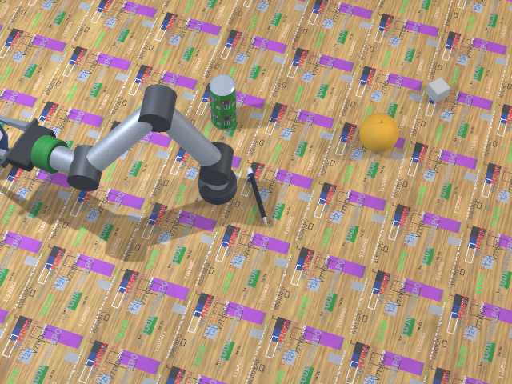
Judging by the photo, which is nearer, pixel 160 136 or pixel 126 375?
pixel 126 375

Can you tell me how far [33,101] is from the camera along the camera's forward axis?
2.08 m

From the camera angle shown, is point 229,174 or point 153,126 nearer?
point 153,126

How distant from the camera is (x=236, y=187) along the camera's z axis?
6.408 feet

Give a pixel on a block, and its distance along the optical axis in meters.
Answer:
[438, 90], 2.055 meters

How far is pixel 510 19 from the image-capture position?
2193 millimetres

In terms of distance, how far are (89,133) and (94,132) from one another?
0.01 meters

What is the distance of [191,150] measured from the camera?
1.81 metres

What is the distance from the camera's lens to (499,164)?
6.588ft

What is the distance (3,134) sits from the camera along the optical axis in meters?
1.90

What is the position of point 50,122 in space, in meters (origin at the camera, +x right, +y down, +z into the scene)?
(-0.439, -0.148, 2.049)

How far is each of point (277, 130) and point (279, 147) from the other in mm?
44

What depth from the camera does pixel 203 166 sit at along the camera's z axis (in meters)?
1.86

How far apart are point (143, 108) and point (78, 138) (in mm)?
363

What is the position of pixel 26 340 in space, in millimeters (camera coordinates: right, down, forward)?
(-433, 280, 1814)

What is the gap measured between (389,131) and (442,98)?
0.19 metres

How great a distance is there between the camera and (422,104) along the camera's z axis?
2.08 m

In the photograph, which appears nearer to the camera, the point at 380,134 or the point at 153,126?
the point at 153,126
